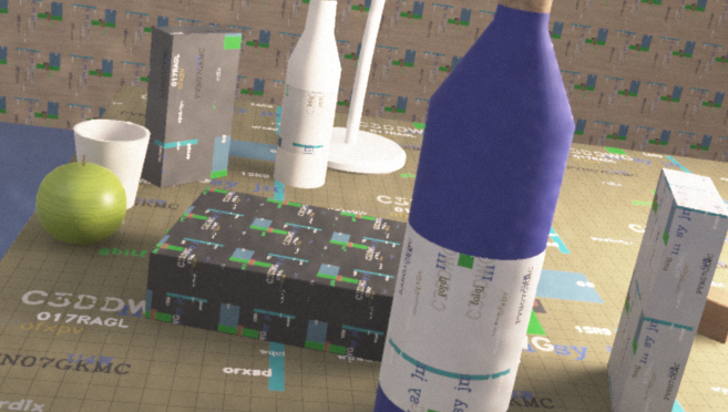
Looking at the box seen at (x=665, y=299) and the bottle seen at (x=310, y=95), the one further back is the bottle.
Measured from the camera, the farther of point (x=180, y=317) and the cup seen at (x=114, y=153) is the cup seen at (x=114, y=153).
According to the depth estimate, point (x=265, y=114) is 130.4 cm from the camera.
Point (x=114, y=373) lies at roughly 63.2 cm from the camera.
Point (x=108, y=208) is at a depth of 78.7 cm.
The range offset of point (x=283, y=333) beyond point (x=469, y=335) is 16.1 cm.
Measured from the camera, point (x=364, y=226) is 80.3 cm away.
